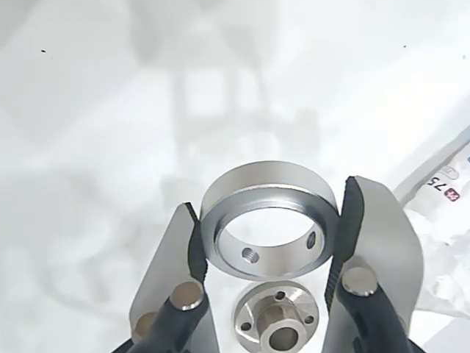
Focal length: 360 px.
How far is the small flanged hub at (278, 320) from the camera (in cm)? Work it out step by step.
Actual size ≈ 5.3 cm
Edges: (233, 325), (318, 316)
Size in the image = √((318 − 233)² + (325 − 316)²) = 85 px
Distance = focal length × actual size ÷ size in the image = 360 × 5.3 ÷ 85 = 22.4 cm
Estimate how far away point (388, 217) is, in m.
0.100
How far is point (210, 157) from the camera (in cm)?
18.8
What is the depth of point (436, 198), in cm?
19.4
